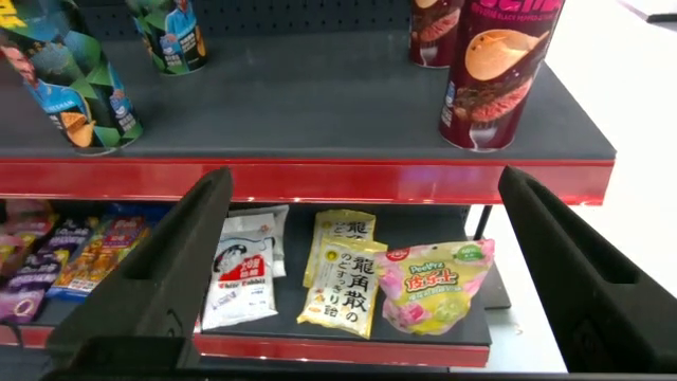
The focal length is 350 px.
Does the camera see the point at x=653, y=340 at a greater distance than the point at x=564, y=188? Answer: No
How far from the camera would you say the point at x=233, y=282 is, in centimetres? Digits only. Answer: 66.1
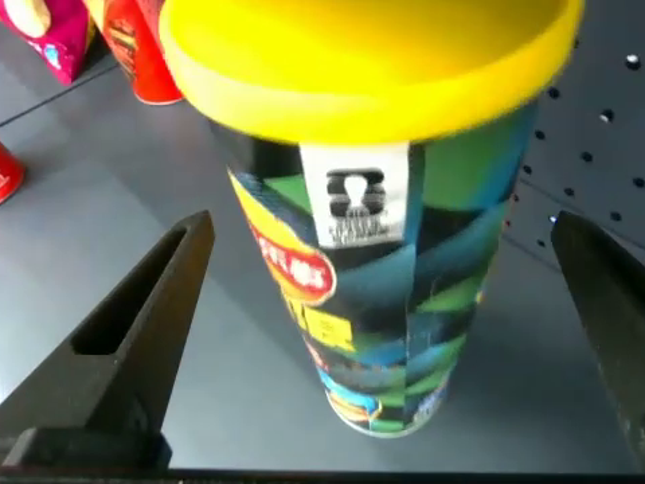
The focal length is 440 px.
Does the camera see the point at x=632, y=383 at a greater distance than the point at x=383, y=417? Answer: No
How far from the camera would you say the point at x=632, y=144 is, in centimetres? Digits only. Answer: 19.5
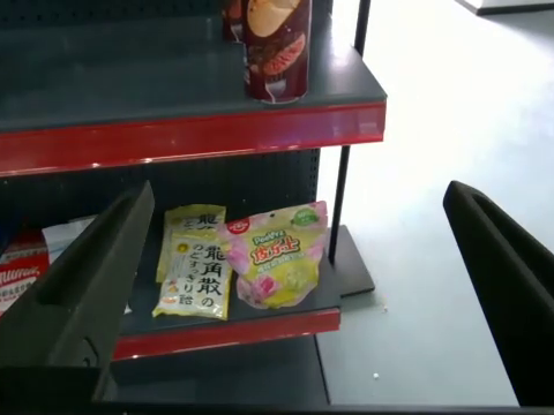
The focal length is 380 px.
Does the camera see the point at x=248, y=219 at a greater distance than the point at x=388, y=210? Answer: No
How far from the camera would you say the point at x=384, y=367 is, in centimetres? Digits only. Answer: 111.0
